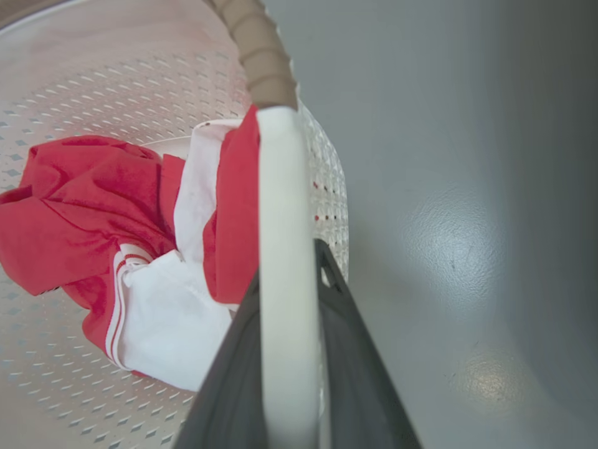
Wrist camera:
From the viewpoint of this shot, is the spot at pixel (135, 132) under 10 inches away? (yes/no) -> yes
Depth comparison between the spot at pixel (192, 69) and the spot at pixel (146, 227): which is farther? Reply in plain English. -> Depth comparison of the spot at pixel (192, 69) and the spot at pixel (146, 227): the farther is the spot at pixel (146, 227).
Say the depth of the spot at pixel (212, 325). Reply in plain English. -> From the lens, the spot at pixel (212, 325) is about 6.7 inches away.
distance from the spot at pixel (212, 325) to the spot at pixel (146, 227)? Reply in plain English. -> A string stretched from the spot at pixel (212, 325) to the spot at pixel (146, 227) would measure 2.9 inches.
